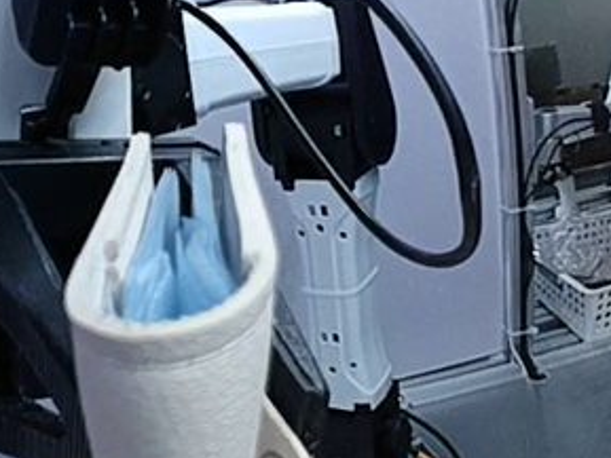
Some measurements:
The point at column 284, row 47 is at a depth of 0.425m.
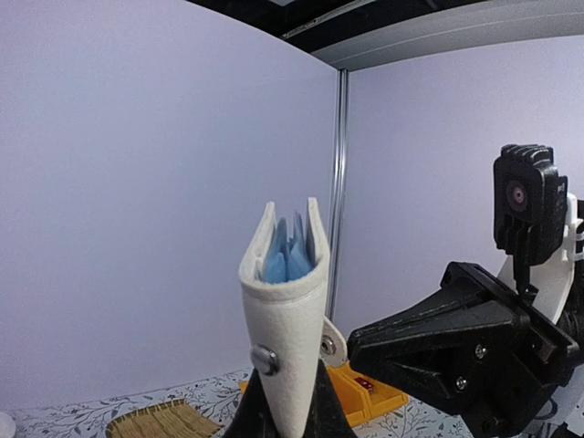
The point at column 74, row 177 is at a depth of 0.504m.
